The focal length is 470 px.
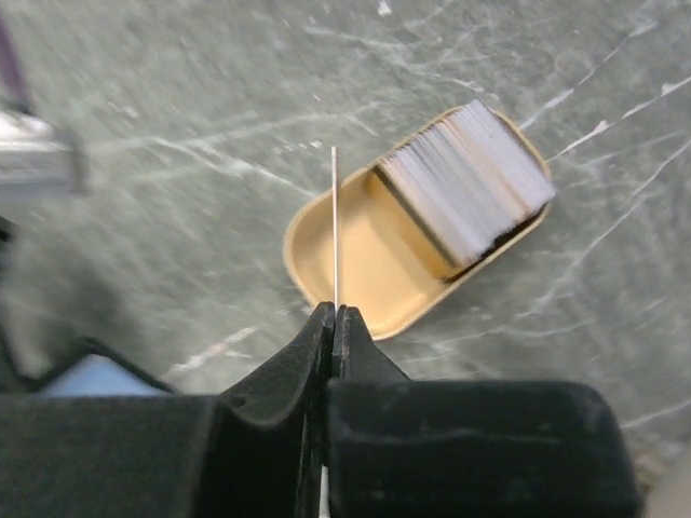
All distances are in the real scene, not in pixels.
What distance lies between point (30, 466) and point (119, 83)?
399 mm

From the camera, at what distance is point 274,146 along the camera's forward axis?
36.3 centimetres

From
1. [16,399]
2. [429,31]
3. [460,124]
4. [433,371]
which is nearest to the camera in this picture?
[16,399]

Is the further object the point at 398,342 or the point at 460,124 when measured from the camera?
the point at 398,342

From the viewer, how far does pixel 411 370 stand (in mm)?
336

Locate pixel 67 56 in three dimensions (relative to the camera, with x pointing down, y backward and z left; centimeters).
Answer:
(-15.9, -36.9, 21.8)

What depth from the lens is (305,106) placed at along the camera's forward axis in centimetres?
37.1

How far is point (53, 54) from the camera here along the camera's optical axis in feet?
1.209

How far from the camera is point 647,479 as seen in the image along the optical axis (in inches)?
12.36

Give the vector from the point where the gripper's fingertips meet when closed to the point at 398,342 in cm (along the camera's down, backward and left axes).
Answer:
(4.3, -19.0, -4.0)

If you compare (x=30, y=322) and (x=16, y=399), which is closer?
(x=16, y=399)

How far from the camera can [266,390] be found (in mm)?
82

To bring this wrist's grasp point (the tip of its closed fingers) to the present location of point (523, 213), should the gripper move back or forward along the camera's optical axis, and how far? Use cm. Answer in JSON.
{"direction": "forward", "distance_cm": 15.1}

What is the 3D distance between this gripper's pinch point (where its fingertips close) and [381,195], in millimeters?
194

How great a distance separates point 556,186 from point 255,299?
0.251 m

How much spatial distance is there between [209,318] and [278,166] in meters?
0.124

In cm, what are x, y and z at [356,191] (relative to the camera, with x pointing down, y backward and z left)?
(-5.0, -34.6, -0.8)

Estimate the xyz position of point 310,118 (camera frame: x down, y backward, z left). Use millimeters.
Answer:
(-111, -369, 28)

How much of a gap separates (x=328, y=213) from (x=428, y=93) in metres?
0.136

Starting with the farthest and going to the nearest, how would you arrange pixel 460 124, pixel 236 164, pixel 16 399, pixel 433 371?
pixel 236 164 > pixel 433 371 > pixel 460 124 > pixel 16 399

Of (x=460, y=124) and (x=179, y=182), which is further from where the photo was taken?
(x=179, y=182)

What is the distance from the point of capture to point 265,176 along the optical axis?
358 millimetres

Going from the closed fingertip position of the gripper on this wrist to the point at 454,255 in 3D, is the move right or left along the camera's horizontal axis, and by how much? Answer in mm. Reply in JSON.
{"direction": "right", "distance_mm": 70}

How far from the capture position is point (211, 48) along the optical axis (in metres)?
0.376

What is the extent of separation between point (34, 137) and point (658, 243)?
414 mm

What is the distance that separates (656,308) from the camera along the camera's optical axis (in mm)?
354

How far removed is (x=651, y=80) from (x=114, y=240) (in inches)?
17.92
